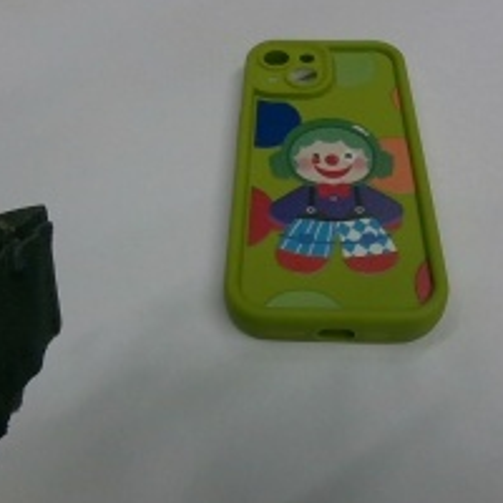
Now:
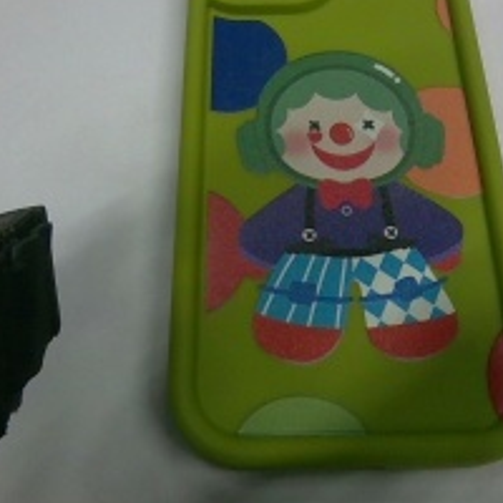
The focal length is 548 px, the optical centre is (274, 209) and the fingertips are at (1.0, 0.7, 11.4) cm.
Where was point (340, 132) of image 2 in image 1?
[331, 159]
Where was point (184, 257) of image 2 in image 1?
[236, 218]
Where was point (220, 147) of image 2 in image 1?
[259, 165]
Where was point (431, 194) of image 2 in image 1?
[385, 191]
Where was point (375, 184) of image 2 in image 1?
[351, 185]
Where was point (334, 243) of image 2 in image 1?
[325, 214]
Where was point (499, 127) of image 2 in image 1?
[427, 158]
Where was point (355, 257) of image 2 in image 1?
[338, 222]
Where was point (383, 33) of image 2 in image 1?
[359, 110]
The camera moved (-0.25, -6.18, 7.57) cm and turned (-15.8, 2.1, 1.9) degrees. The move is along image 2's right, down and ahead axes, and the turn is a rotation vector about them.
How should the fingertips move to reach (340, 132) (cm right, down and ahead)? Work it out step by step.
Match in image 1: (331, 159)
Lens distortion: small
Without the rotation = (331, 159) rotated by (15.8, -2.1, -1.9) degrees = (309, -3)
Shift in y = -3 − 132 = -135 px
Pixels from centre = -3 − 209 = -212 px
Depth = (focal length × move down − pixels from centre × move ahead) ÷ shift = (548 × (-6.18) − (-212) × 7.57) ÷ (-135) = (-3386.64 − (-1604.84)) ÷ (-135) = -1781.8 ÷ (-135) = 13.2 cm
Right of the camera = (x − centre x) × depth ÷ focal length = (340 − 274) × 13.2 ÷ 548 = 1.6 cm
Down from the camera = (y − centre y) × depth ÷ focal length = (132 − 209) × 13.2 ÷ 548 = -1.9 cm
Offset = (right, down, depth) − fingertips = (1.6, -1.9, 13.2) − (1.0, 0.7, 11.4) = (0.6, -2.6, 1.8) cm
Would the fingertips close on that exact spot? no
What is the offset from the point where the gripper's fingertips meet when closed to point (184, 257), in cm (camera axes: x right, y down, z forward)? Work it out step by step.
Match in image 1: (236, 218)
Lens distortion: small
Without the rotation = (236, 218) rotated by (15.8, -2.1, -1.9) degrees = (212, 65)
Shift in y = 65 − 257 = -192 px
Pixels from centre = 65 − 209 = -144 px
Depth = (focal length × move down − pixels from centre × move ahead) ÷ shift = (548 × (-6.18) − (-144) × 7.57) ÷ (-192) = (-3386.64 − (-1090.08)) ÷ (-192) = -2296.56 ÷ (-192) = 12.0 cm
Right of the camera = (x − centre x) × depth ÷ focal length = (184 − 274) × 12.0 ÷ 548 = -2.0 cm
Down from the camera = (y − centre y) × depth ÷ focal length = (257 − 209) × 12.0 ÷ 548 = 1.1 cm
Offset = (right, down, depth) − fingertips = (-2.0, 1.1, 12.0) − (1.0, 0.7, 11.4) = (-3.0, 0.4, 0.6) cm
Would the fingertips close on that exact spot? maybe
